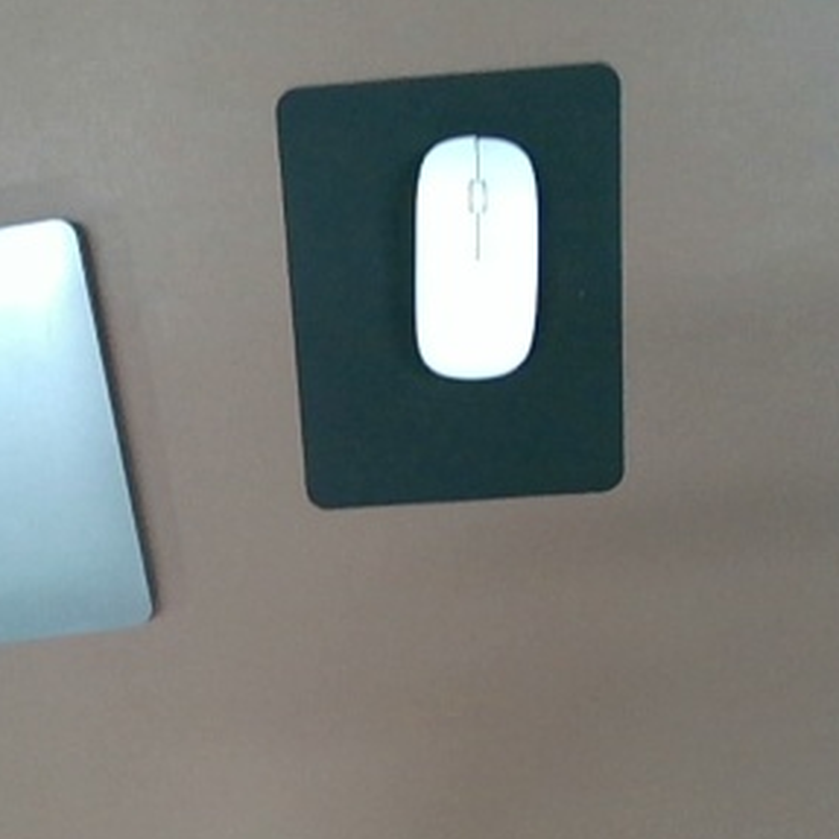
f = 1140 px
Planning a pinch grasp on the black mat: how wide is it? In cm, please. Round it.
16 centimetres
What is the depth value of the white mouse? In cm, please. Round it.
54 centimetres
